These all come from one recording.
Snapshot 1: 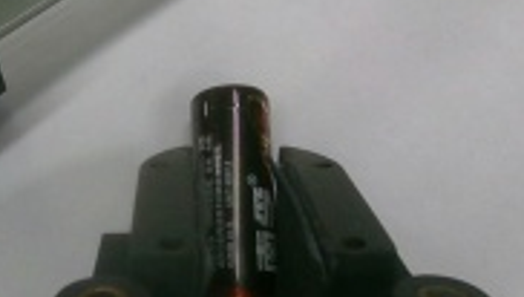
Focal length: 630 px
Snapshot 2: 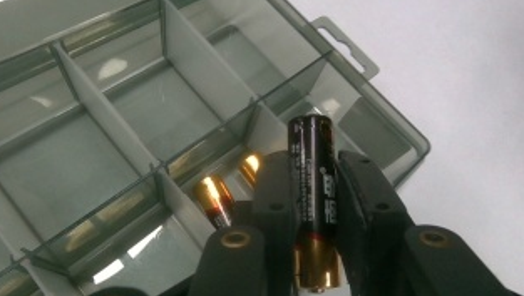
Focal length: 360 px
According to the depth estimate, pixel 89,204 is 6.2 inches from the camera.
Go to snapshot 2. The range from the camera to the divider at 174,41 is 6.9 inches.
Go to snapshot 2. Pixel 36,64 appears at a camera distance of 5.6 inches.
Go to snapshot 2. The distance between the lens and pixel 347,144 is 7.7 inches.
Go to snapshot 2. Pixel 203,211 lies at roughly 6.2 inches from the camera.
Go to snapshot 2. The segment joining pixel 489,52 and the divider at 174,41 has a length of 8.8 inches.
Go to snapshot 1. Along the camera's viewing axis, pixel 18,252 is 4.1 inches out.
